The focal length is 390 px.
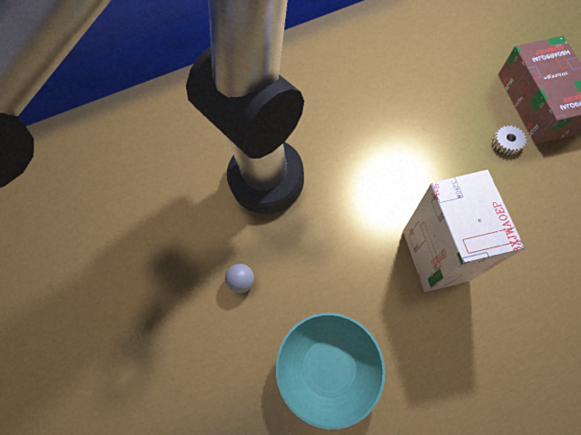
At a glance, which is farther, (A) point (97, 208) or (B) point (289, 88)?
(A) point (97, 208)

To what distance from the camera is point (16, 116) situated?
1.078ft

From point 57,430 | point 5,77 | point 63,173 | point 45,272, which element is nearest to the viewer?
point 5,77

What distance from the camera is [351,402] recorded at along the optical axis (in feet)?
1.560

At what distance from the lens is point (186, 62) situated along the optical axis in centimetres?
79.3

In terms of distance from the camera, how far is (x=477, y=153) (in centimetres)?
60.3

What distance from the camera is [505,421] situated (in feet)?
1.545

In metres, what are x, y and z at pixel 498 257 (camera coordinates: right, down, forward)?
(0.216, 0.042, 0.406)

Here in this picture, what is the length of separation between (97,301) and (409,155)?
0.510 m

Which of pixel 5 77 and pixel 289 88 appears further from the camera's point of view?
pixel 289 88

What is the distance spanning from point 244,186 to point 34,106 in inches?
19.00

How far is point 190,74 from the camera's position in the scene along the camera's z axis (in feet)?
1.340

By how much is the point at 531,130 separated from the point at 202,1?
587 mm

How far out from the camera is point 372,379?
0.476 meters

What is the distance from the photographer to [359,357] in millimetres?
499

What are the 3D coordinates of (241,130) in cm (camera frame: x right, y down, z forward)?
(-4.9, -8.6, 38.7)

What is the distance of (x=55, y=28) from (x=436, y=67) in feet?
1.913
